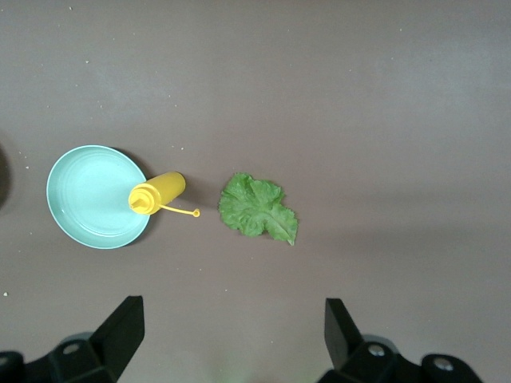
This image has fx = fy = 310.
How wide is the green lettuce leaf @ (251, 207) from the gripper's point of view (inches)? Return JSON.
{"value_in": 5.5}
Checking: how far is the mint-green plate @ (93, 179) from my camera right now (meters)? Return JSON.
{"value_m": 0.581}
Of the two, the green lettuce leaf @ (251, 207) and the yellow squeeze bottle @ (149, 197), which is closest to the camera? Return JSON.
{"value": "yellow squeeze bottle"}
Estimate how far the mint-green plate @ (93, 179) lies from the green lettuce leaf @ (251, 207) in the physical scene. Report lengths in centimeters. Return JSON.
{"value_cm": 30.4}
